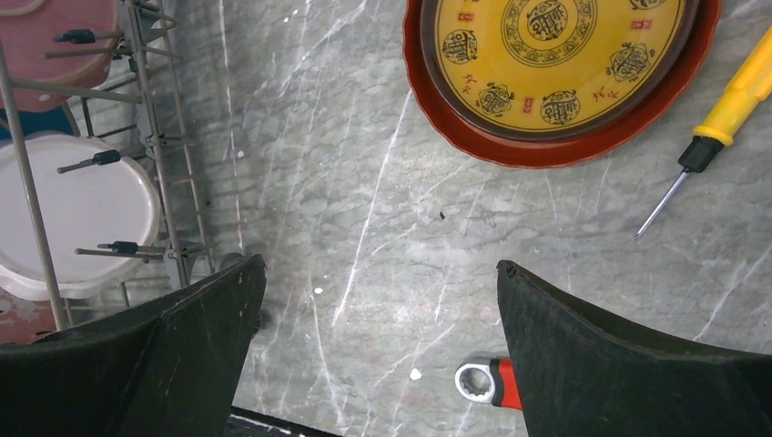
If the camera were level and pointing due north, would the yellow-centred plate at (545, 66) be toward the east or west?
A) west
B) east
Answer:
B) east
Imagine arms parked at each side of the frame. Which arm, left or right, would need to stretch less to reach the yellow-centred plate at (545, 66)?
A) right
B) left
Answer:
A) right
